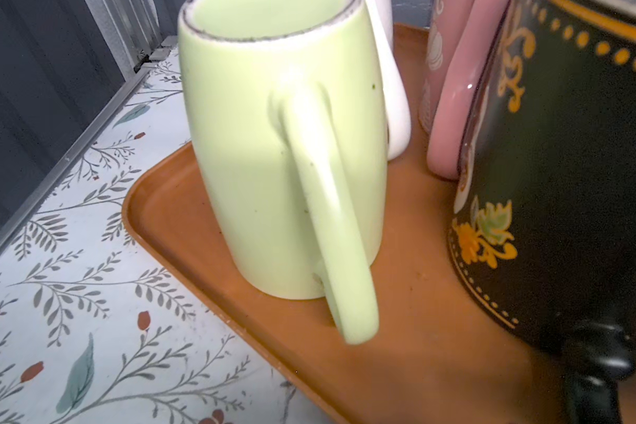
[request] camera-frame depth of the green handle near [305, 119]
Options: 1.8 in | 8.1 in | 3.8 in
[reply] 3.8 in
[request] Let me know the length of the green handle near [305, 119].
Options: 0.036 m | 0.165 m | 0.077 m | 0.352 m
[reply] 0.077 m
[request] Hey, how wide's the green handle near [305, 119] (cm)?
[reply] 1.2 cm
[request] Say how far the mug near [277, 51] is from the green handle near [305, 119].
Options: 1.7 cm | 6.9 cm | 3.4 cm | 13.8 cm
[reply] 1.7 cm
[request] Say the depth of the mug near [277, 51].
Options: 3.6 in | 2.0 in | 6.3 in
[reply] 3.6 in
